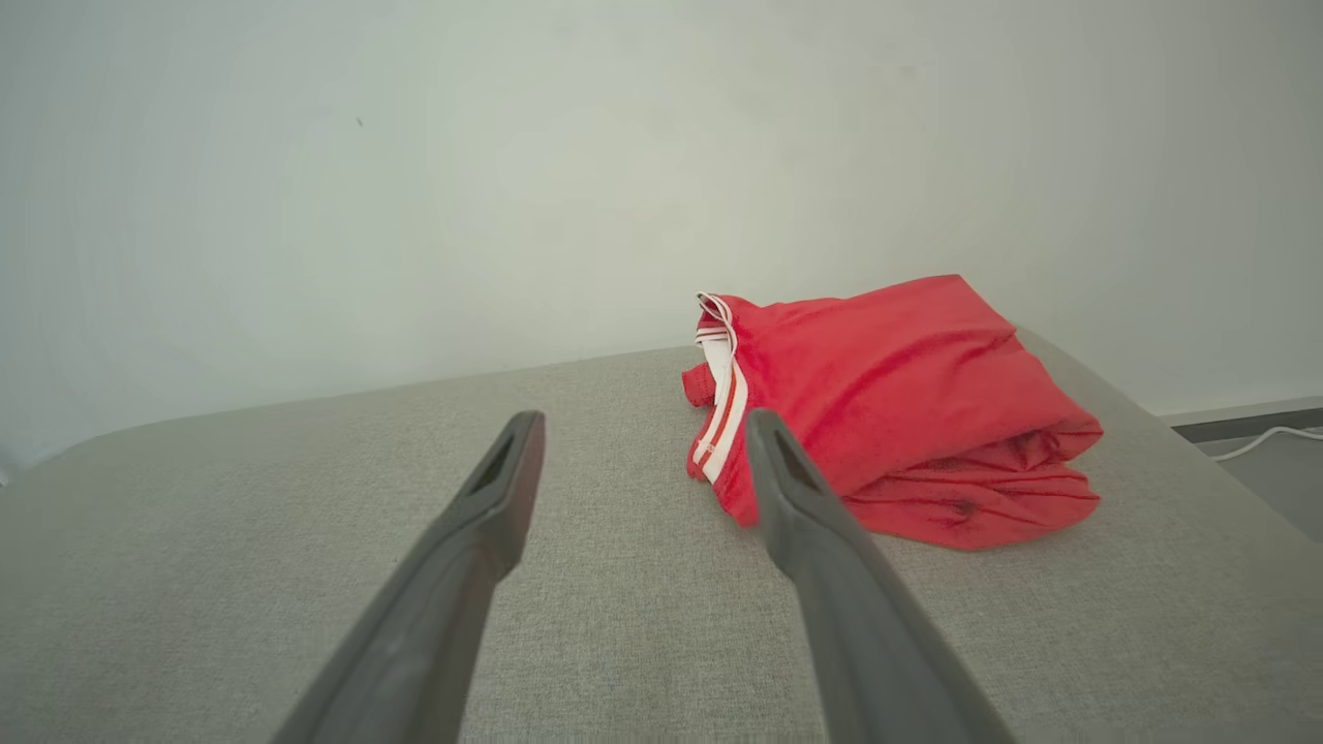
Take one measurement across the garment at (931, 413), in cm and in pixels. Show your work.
Actual span ≈ 18.1 cm
Edges: (705, 425), (1079, 406)
Span in the image = √((1079 − 705)² + (425 − 406)²) = 374 px
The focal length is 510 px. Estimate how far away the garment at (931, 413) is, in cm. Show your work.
Distance from the camera = focal length × actual span ÷ span in the image = 510 × 18.1 ÷ 374 = 24.7 cm
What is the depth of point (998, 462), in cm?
25.0
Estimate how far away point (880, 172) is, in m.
0.535
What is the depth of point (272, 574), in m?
0.288
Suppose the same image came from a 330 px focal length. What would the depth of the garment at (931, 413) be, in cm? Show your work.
Distance from the camera = focal length × actual span ÷ span in the image = 330 × 18.1 ÷ 374 = 16.0 cm
